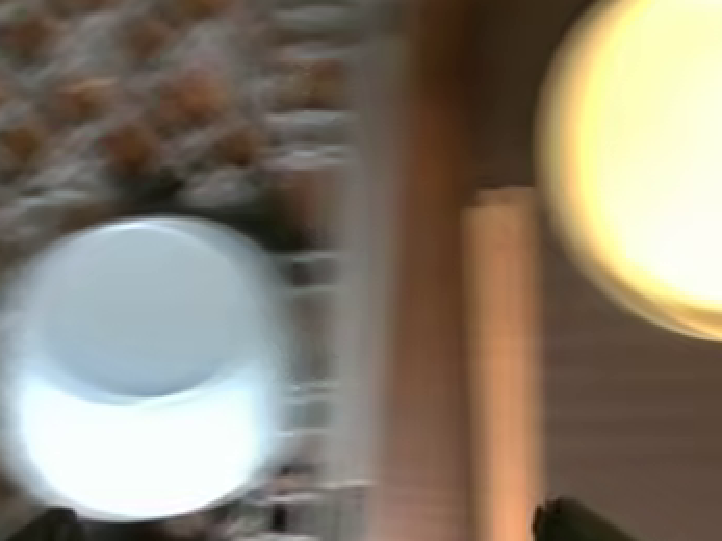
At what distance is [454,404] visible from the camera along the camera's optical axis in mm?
335

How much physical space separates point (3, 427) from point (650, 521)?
318 millimetres

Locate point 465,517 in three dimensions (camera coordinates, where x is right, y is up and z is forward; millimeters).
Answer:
(50, -121, 332)

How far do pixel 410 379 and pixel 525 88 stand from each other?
155mm

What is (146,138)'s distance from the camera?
0.319 meters

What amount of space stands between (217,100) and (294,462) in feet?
0.579

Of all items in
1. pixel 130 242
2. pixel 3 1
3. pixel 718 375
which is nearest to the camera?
pixel 130 242

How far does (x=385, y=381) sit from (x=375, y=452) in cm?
3.5

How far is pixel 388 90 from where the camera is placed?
1.130ft

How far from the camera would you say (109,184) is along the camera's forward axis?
1.036 ft

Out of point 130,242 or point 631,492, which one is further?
point 631,492

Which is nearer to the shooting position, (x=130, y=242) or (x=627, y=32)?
(x=130, y=242)

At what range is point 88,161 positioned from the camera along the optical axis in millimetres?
316

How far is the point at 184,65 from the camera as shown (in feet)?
1.061

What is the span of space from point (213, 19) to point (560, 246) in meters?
0.202

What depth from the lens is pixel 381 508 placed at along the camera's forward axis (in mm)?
330

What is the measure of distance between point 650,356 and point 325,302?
16.3 centimetres

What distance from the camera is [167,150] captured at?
319 millimetres

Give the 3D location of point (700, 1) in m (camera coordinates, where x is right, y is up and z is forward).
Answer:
(0.162, 0.130, 0.347)

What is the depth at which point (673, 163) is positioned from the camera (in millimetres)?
350

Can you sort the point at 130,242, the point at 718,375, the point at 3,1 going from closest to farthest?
1. the point at 130,242
2. the point at 3,1
3. the point at 718,375

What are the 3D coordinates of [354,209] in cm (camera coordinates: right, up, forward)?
(-0.4, 3.0, 33.5)

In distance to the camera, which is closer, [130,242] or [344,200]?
[130,242]
